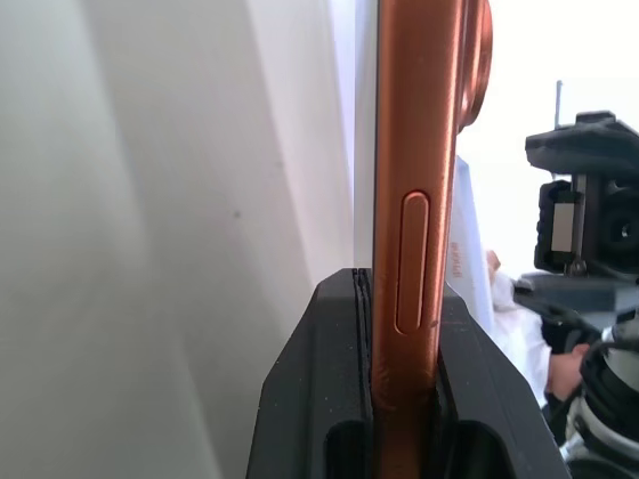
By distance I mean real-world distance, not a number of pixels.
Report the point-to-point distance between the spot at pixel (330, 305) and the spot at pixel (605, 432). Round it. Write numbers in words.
Twenty-seven centimetres
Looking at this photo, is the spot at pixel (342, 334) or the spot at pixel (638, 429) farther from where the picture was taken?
The spot at pixel (638, 429)
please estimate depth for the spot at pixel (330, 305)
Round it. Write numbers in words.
Eight centimetres
